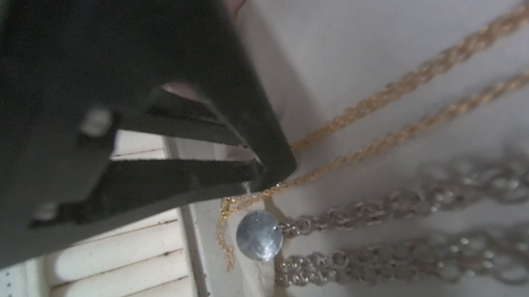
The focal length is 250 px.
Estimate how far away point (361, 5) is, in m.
0.07
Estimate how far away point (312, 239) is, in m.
0.09
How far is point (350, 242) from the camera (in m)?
0.08
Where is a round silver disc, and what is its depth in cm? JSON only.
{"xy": [259, 236], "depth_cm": 9.5}
